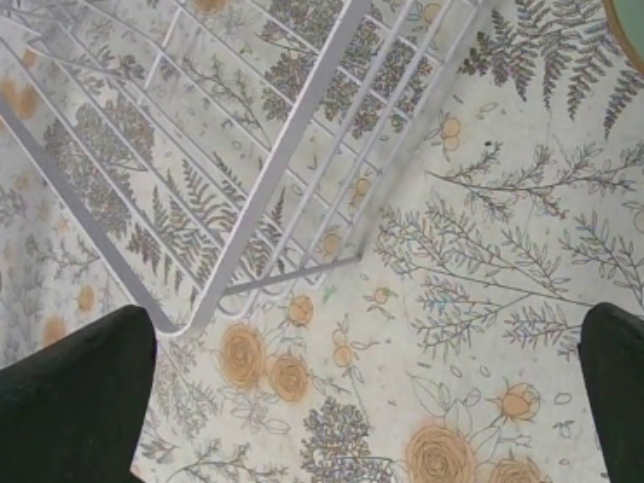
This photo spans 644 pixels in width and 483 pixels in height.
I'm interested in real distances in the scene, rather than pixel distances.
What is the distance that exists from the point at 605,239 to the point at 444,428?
12.1cm

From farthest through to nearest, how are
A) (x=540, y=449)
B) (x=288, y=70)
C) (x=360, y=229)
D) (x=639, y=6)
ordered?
(x=288, y=70) → (x=360, y=229) → (x=540, y=449) → (x=639, y=6)

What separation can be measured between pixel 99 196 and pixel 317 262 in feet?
0.73

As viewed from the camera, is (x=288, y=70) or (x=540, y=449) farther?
(x=288, y=70)

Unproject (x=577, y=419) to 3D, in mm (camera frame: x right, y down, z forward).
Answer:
(110, 77, 318)

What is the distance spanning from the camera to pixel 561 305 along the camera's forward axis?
323 mm

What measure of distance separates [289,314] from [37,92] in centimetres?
33.9

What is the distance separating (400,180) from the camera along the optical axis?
1.254 ft

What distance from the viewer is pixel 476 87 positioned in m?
0.35

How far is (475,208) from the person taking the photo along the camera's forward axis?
353mm

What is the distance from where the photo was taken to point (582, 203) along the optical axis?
31.7cm

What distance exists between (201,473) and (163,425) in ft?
0.15

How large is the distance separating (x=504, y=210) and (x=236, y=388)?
209 mm

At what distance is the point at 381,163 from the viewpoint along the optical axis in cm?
39.0

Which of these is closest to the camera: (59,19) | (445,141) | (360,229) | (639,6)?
(639,6)

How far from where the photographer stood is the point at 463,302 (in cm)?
35.7

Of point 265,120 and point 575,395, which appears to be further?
point 265,120

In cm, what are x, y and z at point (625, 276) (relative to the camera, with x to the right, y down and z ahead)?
(12.7, 1.4, 30.5)

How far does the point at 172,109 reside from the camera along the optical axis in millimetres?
511

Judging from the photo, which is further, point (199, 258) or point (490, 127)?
point (199, 258)

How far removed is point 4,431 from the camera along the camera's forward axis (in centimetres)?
9.1

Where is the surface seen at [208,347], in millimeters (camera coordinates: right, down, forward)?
(-70, 66, 479)

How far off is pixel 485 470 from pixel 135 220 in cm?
30.4
